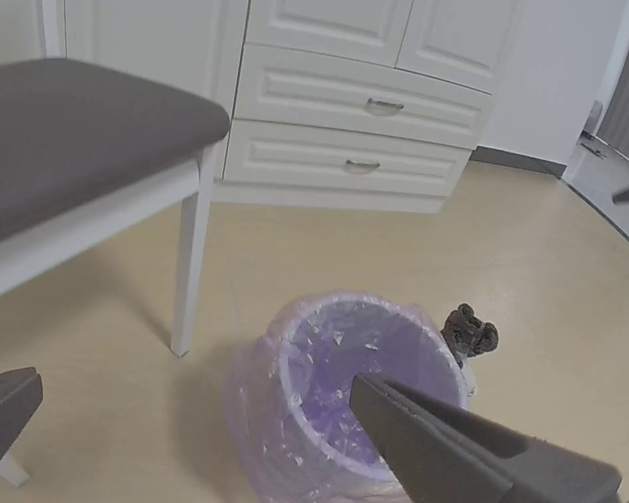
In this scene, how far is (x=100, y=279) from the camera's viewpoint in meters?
0.620

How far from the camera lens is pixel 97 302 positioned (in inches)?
22.74

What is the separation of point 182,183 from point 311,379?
0.951 ft

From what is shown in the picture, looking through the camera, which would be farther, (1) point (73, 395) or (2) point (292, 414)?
(1) point (73, 395)

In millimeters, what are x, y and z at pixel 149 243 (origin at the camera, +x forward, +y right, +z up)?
(748, -384, 14)

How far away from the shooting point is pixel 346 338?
47.2cm

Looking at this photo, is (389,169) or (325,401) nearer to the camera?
(325,401)

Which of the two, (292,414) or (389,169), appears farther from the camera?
(389,169)

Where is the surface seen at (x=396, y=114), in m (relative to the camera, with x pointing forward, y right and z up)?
(0.926, 0.239, 0.363)

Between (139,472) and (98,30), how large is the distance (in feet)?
2.720

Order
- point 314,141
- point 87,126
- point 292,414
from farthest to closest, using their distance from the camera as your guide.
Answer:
1. point 314,141
2. point 292,414
3. point 87,126

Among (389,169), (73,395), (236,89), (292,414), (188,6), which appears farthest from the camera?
(389,169)

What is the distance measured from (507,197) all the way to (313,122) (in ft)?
4.143

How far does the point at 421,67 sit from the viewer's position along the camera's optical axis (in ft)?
2.834

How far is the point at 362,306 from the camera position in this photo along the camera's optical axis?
18.49 inches

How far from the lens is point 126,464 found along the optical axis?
40.5 centimetres

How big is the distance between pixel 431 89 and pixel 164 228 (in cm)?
81.4

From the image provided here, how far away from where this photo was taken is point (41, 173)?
162mm

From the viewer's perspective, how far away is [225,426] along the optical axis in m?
0.510

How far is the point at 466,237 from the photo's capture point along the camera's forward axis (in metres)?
1.224

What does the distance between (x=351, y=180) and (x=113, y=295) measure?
73.5cm

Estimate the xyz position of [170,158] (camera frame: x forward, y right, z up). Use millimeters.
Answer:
(255, -114, 76)

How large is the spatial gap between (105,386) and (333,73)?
2.694ft
